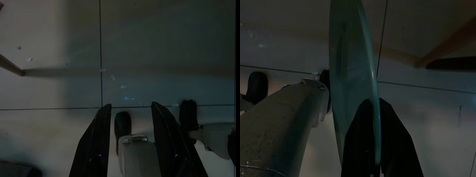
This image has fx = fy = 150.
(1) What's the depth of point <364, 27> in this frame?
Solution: Roughly 0.083 meters.
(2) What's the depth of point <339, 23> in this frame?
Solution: Roughly 0.157 meters.
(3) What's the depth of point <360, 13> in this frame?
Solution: Roughly 0.086 meters.
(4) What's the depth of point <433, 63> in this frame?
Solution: Roughly 0.661 meters.
